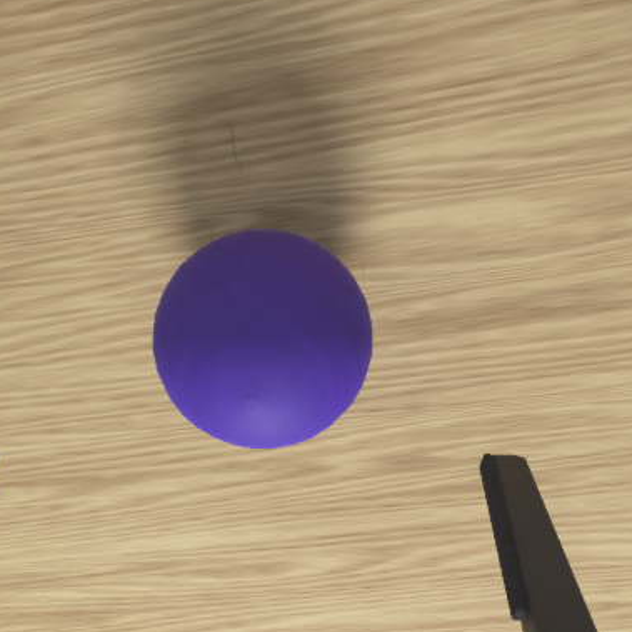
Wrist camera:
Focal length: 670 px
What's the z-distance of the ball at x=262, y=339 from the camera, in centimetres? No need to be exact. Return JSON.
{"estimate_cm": 17}
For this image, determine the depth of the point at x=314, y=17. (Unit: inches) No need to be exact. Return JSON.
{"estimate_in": 8}
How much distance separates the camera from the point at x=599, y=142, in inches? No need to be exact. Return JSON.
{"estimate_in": 8}
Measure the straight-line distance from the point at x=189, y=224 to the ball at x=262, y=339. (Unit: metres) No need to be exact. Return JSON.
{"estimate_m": 0.07}
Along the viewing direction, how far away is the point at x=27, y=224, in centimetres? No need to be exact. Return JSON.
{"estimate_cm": 22}
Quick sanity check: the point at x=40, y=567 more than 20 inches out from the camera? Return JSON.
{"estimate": false}
